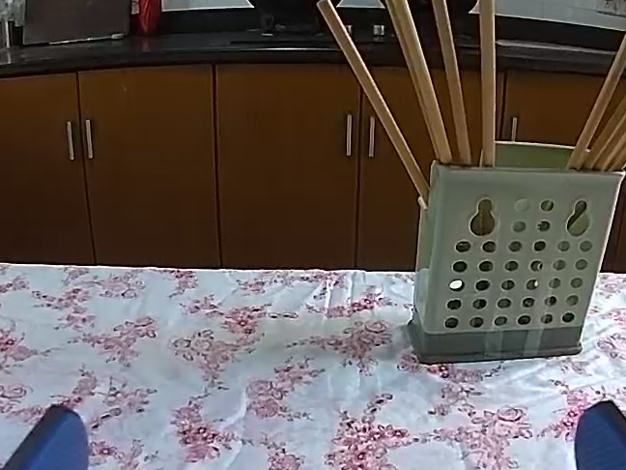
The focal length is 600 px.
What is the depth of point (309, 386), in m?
0.36
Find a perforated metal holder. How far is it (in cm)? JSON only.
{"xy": [511, 242], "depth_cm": 36.2}
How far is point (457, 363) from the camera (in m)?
0.39
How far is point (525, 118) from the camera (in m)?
1.45
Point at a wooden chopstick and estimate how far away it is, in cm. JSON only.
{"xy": [613, 76], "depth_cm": 30.3}
